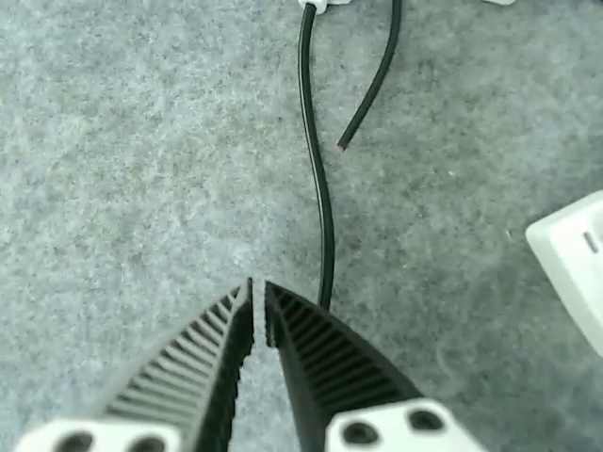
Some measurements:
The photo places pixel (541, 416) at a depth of 13.0 centimetres.
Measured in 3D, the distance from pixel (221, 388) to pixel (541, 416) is 10.2 centimetres.
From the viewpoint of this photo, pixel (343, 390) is 8.3 centimetres away.
